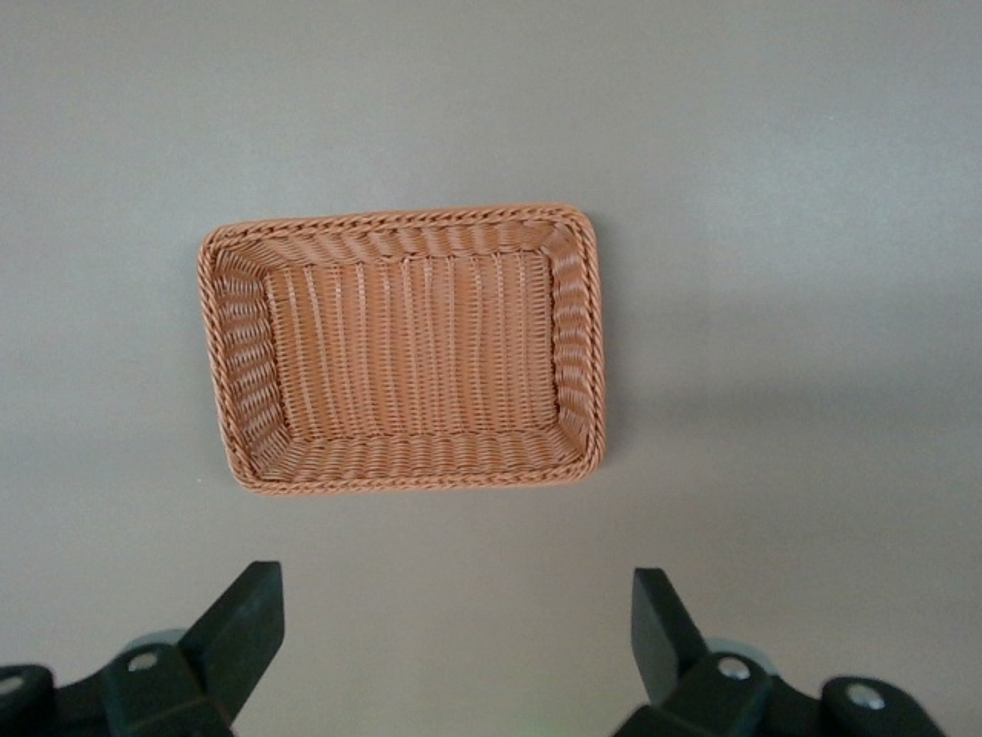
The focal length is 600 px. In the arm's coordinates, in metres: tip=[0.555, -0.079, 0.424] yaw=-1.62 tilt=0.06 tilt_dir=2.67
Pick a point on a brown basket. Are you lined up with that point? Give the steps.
Brown basket: at (393, 349)
Spot straight below the gripper: (496, 376)
Gap right in the image: about -0.101 m
Gap up in the image: about 0.028 m
Image right, in the arm's axes = (cos(yaw), sin(yaw)) = (cos(-1.62), sin(-1.62)) = (-0.049, -0.999)
Image up, in the arm's axes = (-sin(yaw), cos(yaw)) = (0.999, -0.049)
Move = gap right * image right + gap up * image up = -0.101 * (-0.049, -0.999) + 0.028 * (0.999, -0.049) = (0.033, 0.100) m
New position = tip + move = (0.555, -0.079) + (0.033, 0.100) = (0.588, 0.021) m
Length of the move = sqrt(0.033^2 + 0.100^2) = 0.105 m
Lined up (within 0.02 m)? 0.105 >= 0.02, so no
